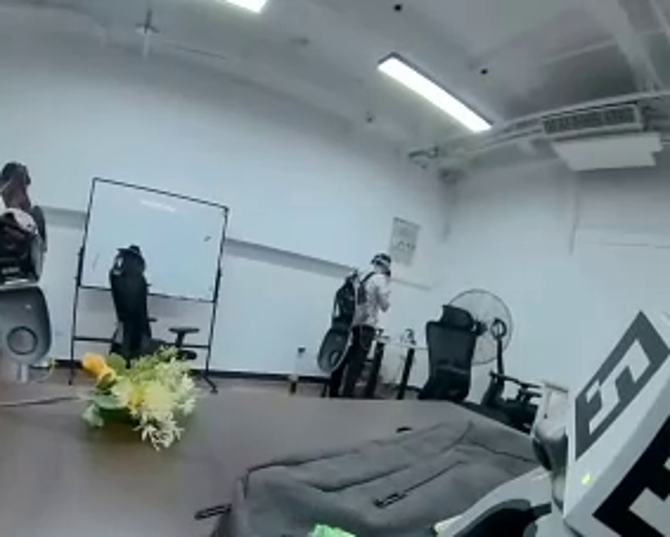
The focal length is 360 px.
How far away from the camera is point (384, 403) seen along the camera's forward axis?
883 millimetres

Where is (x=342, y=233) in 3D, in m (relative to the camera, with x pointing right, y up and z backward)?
(0.082, 0.404, -4.151)

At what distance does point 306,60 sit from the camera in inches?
132.04

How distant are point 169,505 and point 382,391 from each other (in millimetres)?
4016

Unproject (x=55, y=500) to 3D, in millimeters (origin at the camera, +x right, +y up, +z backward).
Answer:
(-259, -203, -220)

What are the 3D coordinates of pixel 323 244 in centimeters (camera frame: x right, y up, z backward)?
(-12.8, 26.4, -402.4)

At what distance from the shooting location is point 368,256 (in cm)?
435.7

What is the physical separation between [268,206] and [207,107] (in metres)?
1.142

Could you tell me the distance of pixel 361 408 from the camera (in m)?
0.791

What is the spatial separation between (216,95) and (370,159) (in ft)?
6.116

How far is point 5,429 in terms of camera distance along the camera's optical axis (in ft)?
1.017

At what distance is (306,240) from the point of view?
12.851 feet

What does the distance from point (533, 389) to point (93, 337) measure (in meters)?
3.978

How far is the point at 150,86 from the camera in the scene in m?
3.041

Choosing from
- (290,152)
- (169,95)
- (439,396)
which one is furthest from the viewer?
(290,152)

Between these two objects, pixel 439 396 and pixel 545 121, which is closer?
pixel 439 396

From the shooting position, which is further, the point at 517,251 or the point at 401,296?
the point at 401,296

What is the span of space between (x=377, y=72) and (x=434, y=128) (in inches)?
43.15

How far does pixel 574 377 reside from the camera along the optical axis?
123.65 inches

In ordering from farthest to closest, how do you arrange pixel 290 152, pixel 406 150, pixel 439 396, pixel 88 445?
pixel 406 150 > pixel 290 152 > pixel 439 396 > pixel 88 445

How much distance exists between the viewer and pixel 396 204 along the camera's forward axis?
180.61 inches

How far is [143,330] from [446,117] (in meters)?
3.748

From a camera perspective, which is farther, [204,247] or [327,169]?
[327,169]
